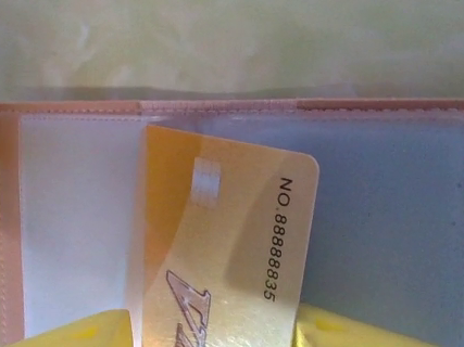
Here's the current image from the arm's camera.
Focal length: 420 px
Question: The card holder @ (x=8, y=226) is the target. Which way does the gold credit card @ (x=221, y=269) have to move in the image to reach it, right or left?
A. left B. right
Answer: A

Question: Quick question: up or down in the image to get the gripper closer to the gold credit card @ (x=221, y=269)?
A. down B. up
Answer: B

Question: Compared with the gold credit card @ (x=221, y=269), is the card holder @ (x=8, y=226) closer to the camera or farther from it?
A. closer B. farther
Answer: B

